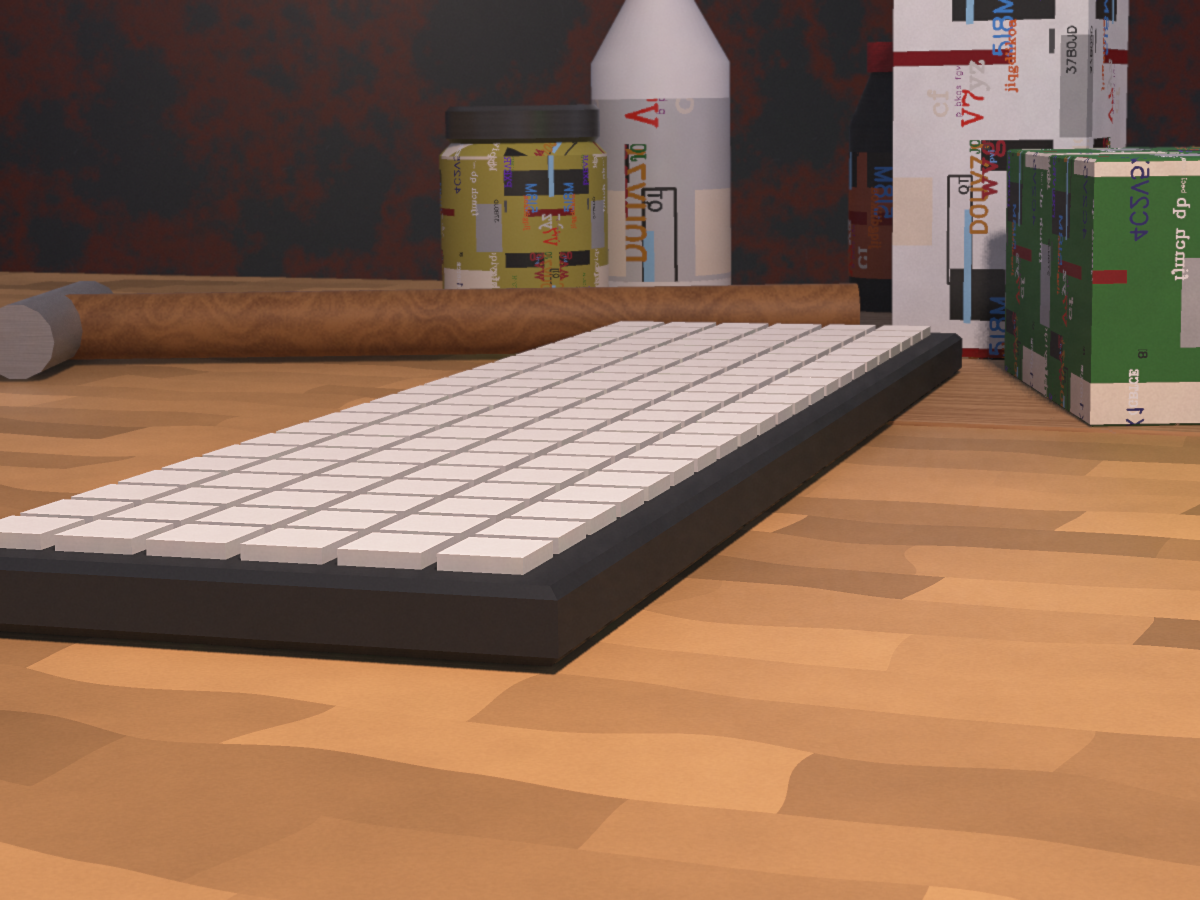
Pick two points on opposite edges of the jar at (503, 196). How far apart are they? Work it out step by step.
Actual size ≈ 6.8 cm
Edges: (440, 198), (606, 195)
Size in pixels = √((606 - 440)² + (198 - 195)²) = 166 px
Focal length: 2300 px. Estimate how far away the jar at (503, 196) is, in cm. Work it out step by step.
Depth = focal length · actual size / size in pixels = 2300 · 6.8 / 166 = 94.2 cm
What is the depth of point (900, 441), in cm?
64.7
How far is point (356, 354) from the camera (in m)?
0.867
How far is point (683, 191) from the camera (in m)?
1.016
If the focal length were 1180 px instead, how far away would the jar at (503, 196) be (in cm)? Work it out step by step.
Depth = focal length · actual size / size in pixels = 1180 · 6.8 / 166 = 48.3 cm
